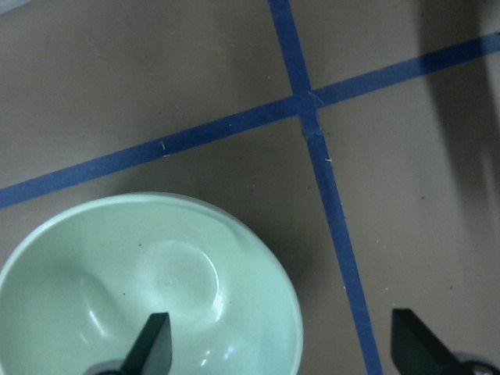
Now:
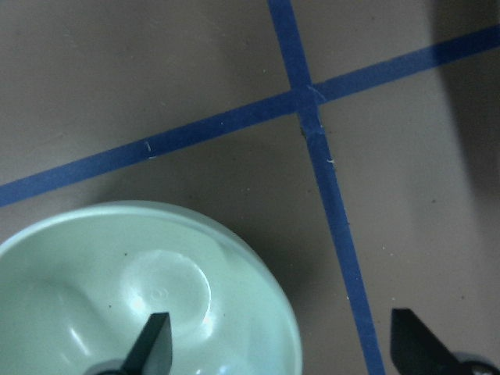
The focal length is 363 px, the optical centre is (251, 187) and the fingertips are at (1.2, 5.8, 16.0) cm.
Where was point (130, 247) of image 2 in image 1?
[143, 238]
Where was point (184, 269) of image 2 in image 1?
[194, 260]
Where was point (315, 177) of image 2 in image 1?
[314, 175]
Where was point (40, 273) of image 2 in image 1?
[60, 263]
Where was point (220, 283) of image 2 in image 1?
[227, 272]
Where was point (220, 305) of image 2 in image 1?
[227, 293]
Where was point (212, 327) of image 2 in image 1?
[218, 314]
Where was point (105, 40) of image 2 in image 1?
[126, 49]
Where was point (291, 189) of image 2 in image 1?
[292, 185]
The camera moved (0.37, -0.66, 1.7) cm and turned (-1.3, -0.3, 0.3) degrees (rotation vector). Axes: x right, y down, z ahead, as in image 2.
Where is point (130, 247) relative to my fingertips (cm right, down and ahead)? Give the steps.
Match in image 1: (143, 238)
Lens distortion: small
Without the rotation = (143, 238) rotated by (1.3, 0.3, -0.3) degrees = (146, 230)
Parallax in y = 230 - 247 = -17 px
Pixels from centre = 230 - 187 = 43 px
Depth = (focal length * move down - pixels from centre * move ahead) / parallax = (363 * (-0.66) - 43 * 1.7) / (-17) = (-239.58 - 73.1) / (-17) = -312.68 / (-17) = 18.4 cm
Right of the camera = (x - centre x) * depth / focal length = (130 - 251) * 18.4 / 363 = -6.1 cm
Down from the camera = (y - centre y) * depth / focal length = (247 - 187) * 18.4 / 363 = 3.0 cm
Offset = (right, down, depth) - fingertips = (-6.1, 3.0, 18.4) - (1.2, 5.8, 16.0) = (-7.3, -2.8, 2.4) cm
Between the fingers? no
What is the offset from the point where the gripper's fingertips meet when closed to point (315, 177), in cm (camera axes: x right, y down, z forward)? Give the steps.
Match in image 1: (314, 175)
Lens distortion: small
Without the rotation = (314, 175) rotated by (1.3, 0.3, -0.3) degrees = (316, 166)
Parallax in y = 166 - 177 = -11 px
Pixels from centre = 166 - 187 = -21 px
Depth = (focal length * move down - pixels from centre * move ahead) / parallax = (363 * (-0.66) - (-21) * 1.7) / (-11) = (-239.58 - (-35.7)) / (-11) = -203.88 / (-11) = 18.5 cm
Right of the camera = (x - centre x) * depth / focal length = (315 - 251) * 18.5 / 363 = 3.3 cm
Down from the camera = (y - centre y) * depth / focal length = (177 - 187) * 18.5 / 363 = -0.5 cm
Offset = (right, down, depth) - fingertips = (3.3, -0.5, 18.5) - (1.2, 5.8, 16.0) = (2.1, -6.3, 2.5) cm
Between the fingers? no
